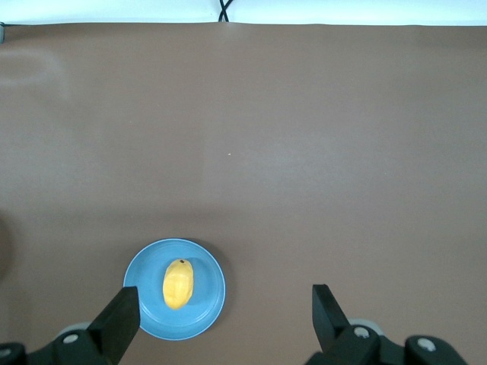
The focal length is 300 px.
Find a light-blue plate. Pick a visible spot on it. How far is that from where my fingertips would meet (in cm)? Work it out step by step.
Where the fingertips would meet: pixel (225, 290), depth ≈ 16.4 cm
Light-blue plate: pixel (163, 322), depth ≈ 58.0 cm
Ahead = object depth - fingertip depth = 58.0 - 16.4 = 41.6 cm
Right of the fingertips ≈ -15.2 cm
Down from the fingertips ≈ 21.6 cm
Distance = √(ahead² + right² + down²) = √(41.6² + (-15.2)² + 21.6²) = 49.3 cm
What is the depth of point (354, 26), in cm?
58.7
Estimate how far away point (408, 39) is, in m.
0.587
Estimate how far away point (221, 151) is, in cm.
58.9
